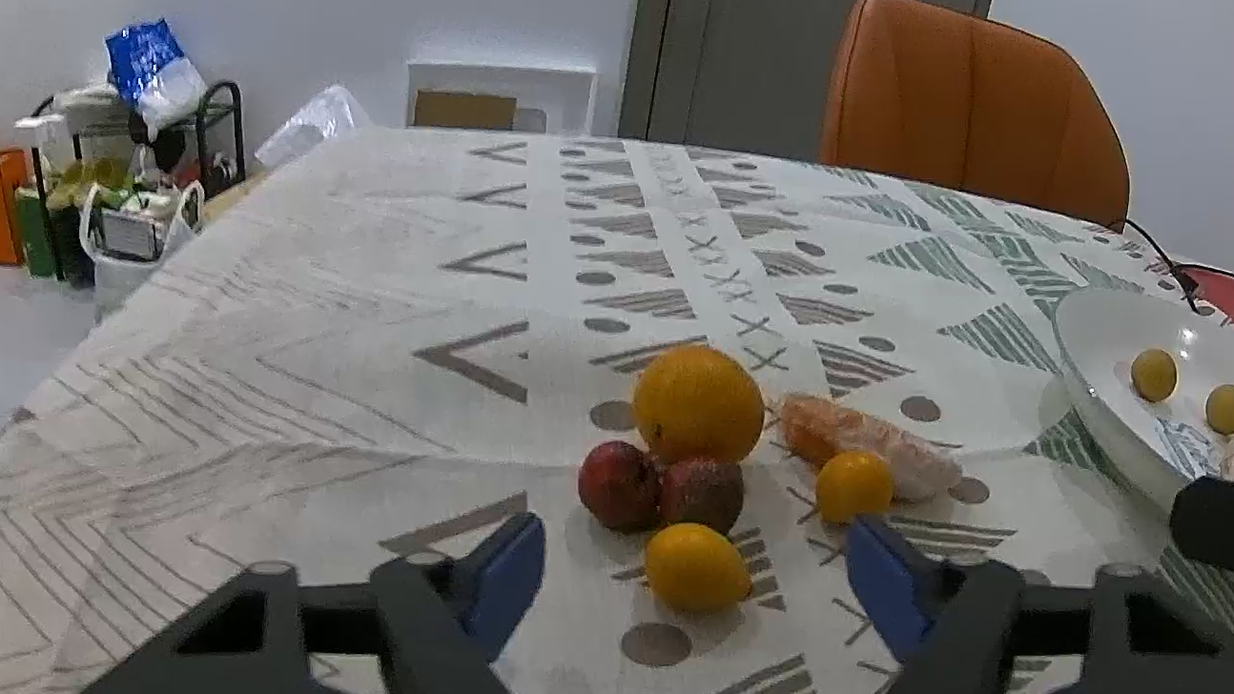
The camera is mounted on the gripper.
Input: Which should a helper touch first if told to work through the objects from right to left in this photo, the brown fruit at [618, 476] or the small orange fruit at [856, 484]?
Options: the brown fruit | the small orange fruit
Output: the small orange fruit
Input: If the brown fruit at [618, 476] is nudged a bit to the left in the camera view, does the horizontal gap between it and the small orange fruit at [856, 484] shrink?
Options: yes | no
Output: no
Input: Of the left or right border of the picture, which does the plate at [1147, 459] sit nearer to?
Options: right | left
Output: right
